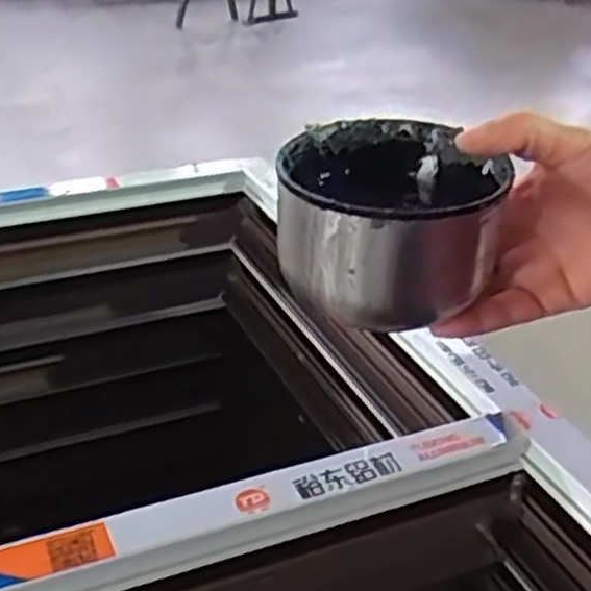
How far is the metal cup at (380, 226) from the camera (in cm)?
38.1
